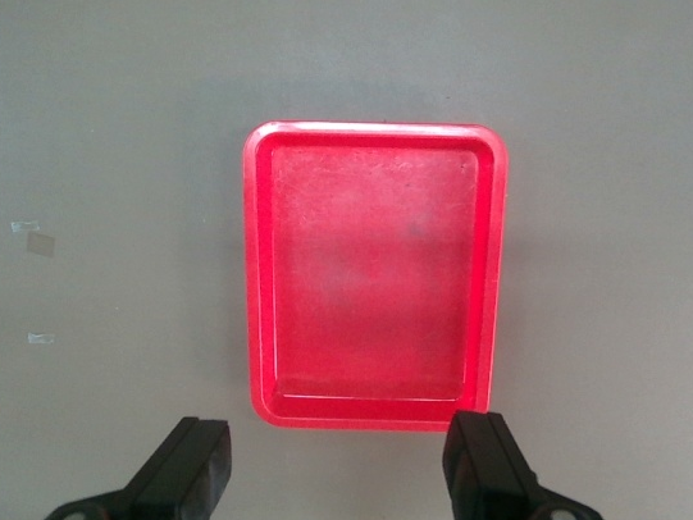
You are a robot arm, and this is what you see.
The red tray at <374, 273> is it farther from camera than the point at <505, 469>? Yep
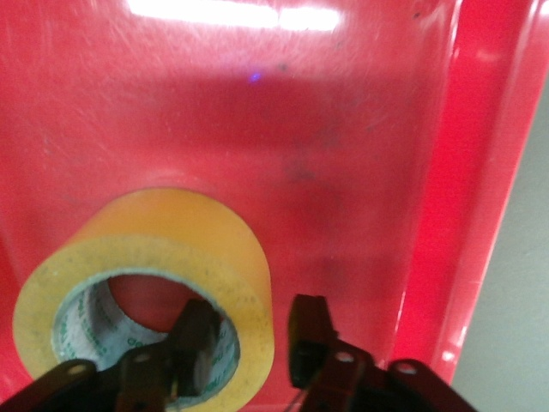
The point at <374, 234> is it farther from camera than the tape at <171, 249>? Yep
